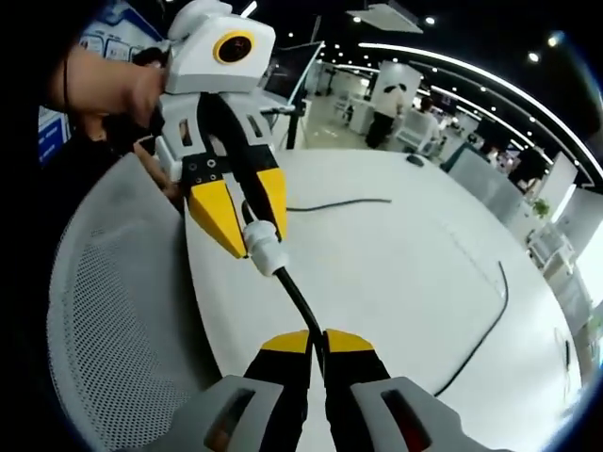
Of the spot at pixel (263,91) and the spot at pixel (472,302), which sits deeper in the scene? The spot at pixel (263,91).
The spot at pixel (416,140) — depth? Approximately 235.4 centimeters.
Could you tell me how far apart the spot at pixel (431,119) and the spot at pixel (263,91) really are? Approximately 258.2 centimeters.
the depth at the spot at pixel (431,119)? Approximately 207.1 centimeters.
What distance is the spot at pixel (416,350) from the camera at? Approximately 22.5 centimeters.
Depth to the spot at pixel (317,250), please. Approximately 33.3 centimeters.
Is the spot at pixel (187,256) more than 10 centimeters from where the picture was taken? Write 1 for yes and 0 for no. 1
